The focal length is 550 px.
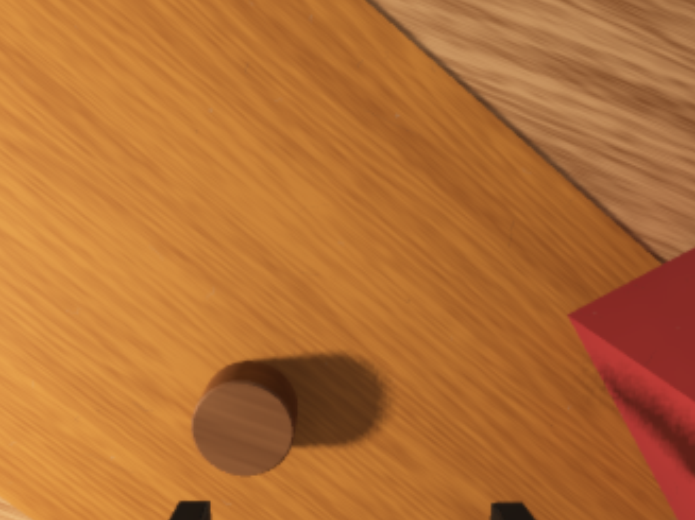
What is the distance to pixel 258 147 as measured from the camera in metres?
0.193

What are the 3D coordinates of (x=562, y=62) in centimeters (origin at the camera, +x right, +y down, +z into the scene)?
(7.2, -6.7, 19.2)

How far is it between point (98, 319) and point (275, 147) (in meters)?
0.094

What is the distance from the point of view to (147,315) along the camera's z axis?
8.01 inches

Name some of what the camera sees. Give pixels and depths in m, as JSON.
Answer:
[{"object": "cylinder", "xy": [245, 419], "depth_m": 0.191}]

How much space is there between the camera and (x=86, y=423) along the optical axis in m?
0.211

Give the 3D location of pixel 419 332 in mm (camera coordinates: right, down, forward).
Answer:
(27, 27, 208)

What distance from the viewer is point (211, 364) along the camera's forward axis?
208 millimetres

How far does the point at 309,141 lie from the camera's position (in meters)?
0.193

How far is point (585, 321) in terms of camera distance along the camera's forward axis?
0.196 metres

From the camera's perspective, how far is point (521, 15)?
0.189m

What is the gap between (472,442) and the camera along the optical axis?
0.217 metres
